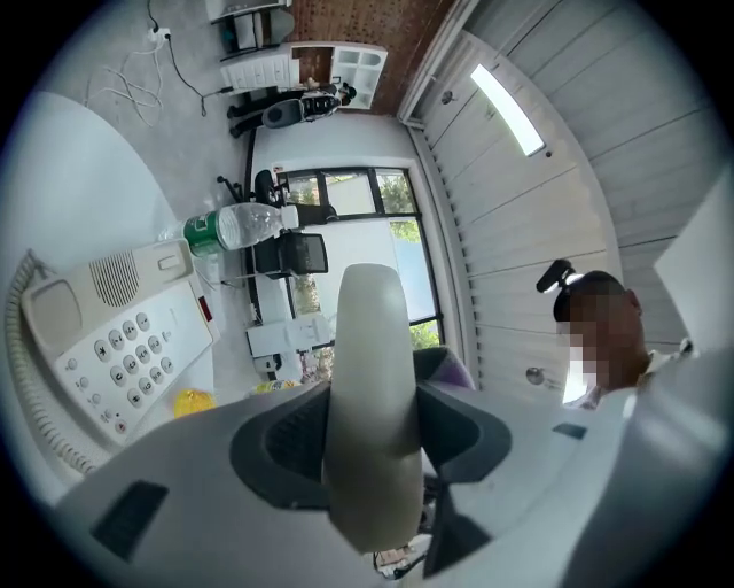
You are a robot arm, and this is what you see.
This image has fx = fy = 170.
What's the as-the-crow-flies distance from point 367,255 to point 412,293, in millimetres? I get 919 millimetres.
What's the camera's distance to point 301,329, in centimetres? It's roughly 169.8 centimetres from the lens.
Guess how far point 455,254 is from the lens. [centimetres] Point 455,254 sits about 239.1 centimetres away.
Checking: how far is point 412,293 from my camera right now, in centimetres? I'd say 269.2 centimetres.
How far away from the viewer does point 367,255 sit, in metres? Approximately 2.530 metres.
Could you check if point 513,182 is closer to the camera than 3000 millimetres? Yes
